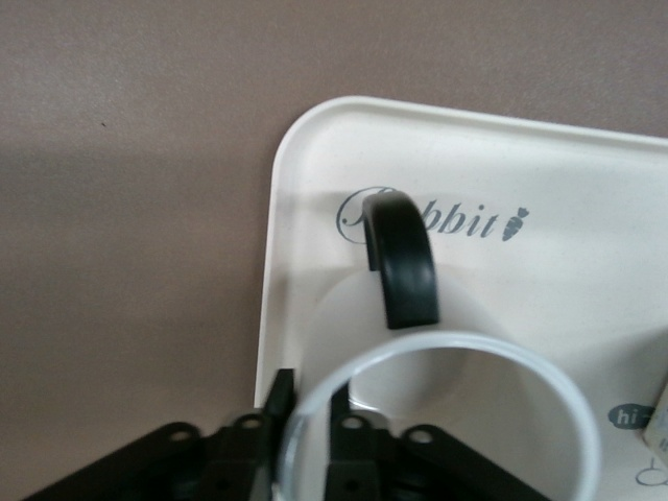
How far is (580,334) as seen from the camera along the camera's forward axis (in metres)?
0.203

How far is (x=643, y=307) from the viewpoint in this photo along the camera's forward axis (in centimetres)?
19.9

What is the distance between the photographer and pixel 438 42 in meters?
0.167

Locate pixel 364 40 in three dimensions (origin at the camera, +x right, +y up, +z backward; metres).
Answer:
(0.011, 0.089, -0.167)

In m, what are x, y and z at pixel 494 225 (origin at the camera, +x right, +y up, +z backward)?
(0.072, 0.013, -0.186)

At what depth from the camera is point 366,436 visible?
0.369 ft

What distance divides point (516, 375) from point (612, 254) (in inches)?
3.01

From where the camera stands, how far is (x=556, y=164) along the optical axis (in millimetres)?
179

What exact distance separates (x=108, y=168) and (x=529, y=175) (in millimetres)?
189

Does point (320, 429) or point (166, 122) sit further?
point (166, 122)

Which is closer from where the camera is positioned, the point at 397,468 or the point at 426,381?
the point at 397,468

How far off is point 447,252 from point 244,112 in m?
0.110

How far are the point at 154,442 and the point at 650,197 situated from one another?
0.725 feet

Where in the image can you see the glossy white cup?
(438, 418)

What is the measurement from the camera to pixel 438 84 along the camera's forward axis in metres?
0.172

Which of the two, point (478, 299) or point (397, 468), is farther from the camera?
point (478, 299)

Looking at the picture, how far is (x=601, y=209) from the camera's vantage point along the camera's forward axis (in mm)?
185

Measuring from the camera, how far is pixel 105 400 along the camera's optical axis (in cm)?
21.1
